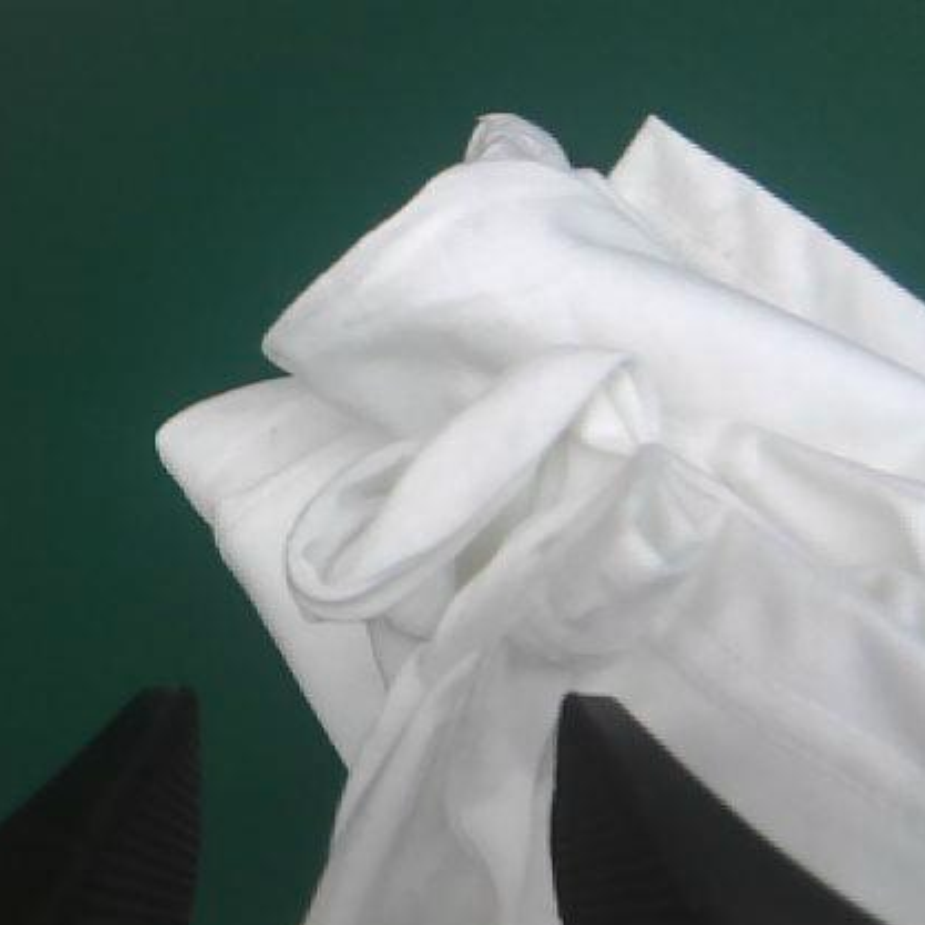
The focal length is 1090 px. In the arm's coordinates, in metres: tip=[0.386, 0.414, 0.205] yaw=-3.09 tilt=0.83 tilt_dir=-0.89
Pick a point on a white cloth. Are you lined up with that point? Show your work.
White cloth: at (615, 433)
Going straight down, the gripper lands at: (686, 784)
Error right in the picture: about 0.001 m
Error up in the picture: about 0.062 m
Picture right, in the arm's axes = (cos(yaw), sin(yaw)) = (cos(-3.09), sin(-3.09)) = (-0.999, -0.052)
Picture up, in the arm's axes = (-sin(yaw), cos(yaw)) = (0.052, -0.999)
Move = error right * picture right + error up * picture up = 0.001 * (-0.999, -0.052) + 0.062 * (0.052, -0.999) = (0.002, -0.062) m
Goal = tip + move = (0.386, 0.414) + (0.002, -0.062) = (0.388, 0.352) m
Length of the move = sqrt(0.002^2 + (-0.062)^2) = 0.062 m
Lined up (within 0.02 m)? 0.062 >= 0.02, so no
